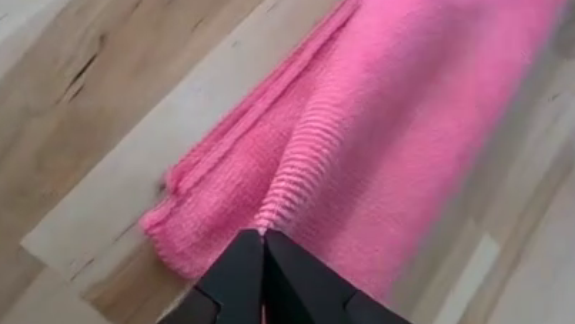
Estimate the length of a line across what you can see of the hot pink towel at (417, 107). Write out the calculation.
Real span ≈ 7.2 cm
Endpoints: (309, 37), (479, 147)
Apparent span = √((479 - 309)² + (147 - 37)²) = 202 px
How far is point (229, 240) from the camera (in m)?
0.142
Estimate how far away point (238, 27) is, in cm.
15.7
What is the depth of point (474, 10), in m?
0.167
